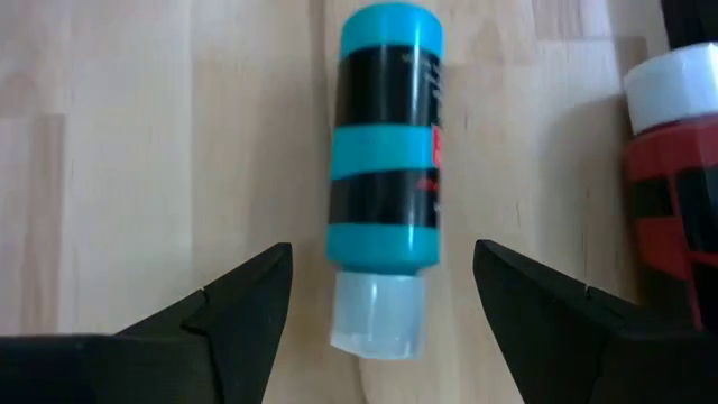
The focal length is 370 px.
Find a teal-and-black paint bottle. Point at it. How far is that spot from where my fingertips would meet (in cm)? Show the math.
Where the fingertips would meet: pixel (391, 264), depth ≈ 10.9 cm
Teal-and-black paint bottle: pixel (385, 168), depth ≈ 9.6 cm
Forward = object depth - fingertip depth = 9.6 - 10.9 = -1.3 cm
Right of the fingertips ≈ -0.3 cm
Down from the fingertips ≈ -2.7 cm
Total distance = √(forward² + right² + down²) = √((-1.3)² + (-0.3)² + (-2.7)²) = 3.0 cm
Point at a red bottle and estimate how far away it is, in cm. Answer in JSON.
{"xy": [672, 168], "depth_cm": 11.1}
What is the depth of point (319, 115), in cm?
13.4
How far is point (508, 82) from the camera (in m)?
0.14
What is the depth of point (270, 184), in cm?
13.1
